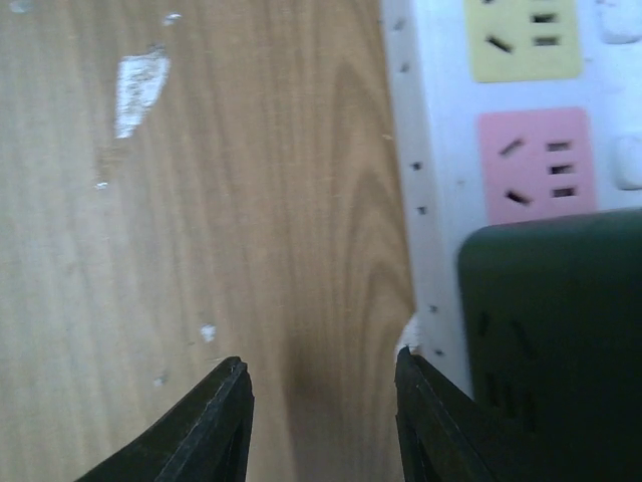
Prompt: Would the socket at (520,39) survive a crop that discards the right half of the image?
Response: No.

Prompt: From the camera's point of view, which way should the gripper move to reach the socket, left or right?
Response: Right.

Prompt: Which side should I shove the long white plastic power strip from, left or right, so it slides out of the frame across the more distant side edge?
Response: Right.

